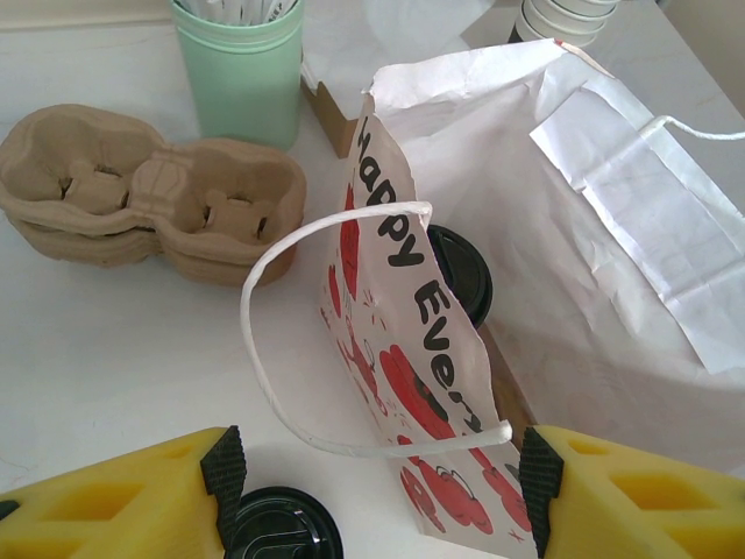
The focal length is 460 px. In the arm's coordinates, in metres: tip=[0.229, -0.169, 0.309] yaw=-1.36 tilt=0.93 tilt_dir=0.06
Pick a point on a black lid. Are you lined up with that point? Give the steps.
Black lid: pixel (463, 268)
Going straight down, the gripper lands at: (311, 491)
Error right in the image ≈ 0.092 m
Error up in the image ≈ 0.135 m
Image right, in the arm's axes = (cos(yaw), sin(yaw)) = (cos(-1.36), sin(-1.36)) = (0.209, -0.978)
Image up, in the arm's axes = (-sin(yaw), cos(yaw)) = (0.978, 0.209)
Move = error right × image right + error up × image up = 0.092 × (0.209, -0.978) + 0.135 × (0.978, 0.209) = (0.151, -0.062) m
Target = tip + move = (0.229, -0.169) + (0.151, -0.062) = (0.380, -0.231) m
Length of the move = √(0.151² + (-0.062)²) = 0.163 m
Lined up (within 0.02 m)? 0.163 ≥ 0.02, so no
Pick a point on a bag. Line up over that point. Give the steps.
Bag: pixel (609, 241)
Going straight down, the gripper lands at: (311, 491)
Error right in the image ≈ 0.141 m
Error up in the image ≈ 0.112 m
Image right, in the arm's axes = (cos(yaw), sin(yaw)) = (cos(-1.36), sin(-1.36)) = (0.209, -0.978)
Image up, in the arm's axes = (-sin(yaw), cos(yaw)) = (0.978, 0.209)
Move = error right × image right + error up × image up = 0.141 × (0.209, -0.978) + 0.112 × (0.978, 0.209) = (0.139, -0.114) m
Target = tip + move = (0.229, -0.169) + (0.139, -0.114) = (0.368, -0.283) m
Length of the move = √(0.139² + (-0.114)²) = 0.180 m
Lined up already (within 0.02 m)? 0.180 ≥ 0.02, so no
